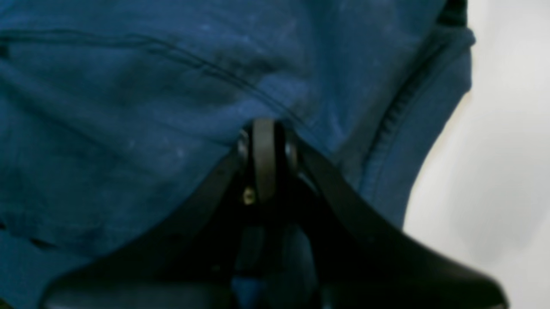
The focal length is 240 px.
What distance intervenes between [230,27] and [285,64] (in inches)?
1.18

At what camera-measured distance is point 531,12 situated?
119mm

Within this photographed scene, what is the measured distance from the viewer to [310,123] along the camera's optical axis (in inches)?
4.30

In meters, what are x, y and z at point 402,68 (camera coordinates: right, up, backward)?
(0.057, 0.039, -0.106)

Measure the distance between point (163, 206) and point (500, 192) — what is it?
6.64 inches

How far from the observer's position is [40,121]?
10.6 centimetres

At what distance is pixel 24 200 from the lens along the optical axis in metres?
0.108

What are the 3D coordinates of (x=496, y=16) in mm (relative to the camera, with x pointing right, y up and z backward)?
(114, 71, -119)

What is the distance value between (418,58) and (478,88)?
0.131 feet

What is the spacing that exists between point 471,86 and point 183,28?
14.2 cm

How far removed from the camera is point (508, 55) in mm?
119

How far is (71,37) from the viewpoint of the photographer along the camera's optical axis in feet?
0.340

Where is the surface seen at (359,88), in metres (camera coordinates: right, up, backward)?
(0.036, 0.029, -0.103)

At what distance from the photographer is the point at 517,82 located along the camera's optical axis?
120mm

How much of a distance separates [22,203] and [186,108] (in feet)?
0.289

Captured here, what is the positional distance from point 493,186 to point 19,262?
0.773ft

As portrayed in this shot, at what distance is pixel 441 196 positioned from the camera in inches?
4.69

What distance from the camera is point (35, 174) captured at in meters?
0.107
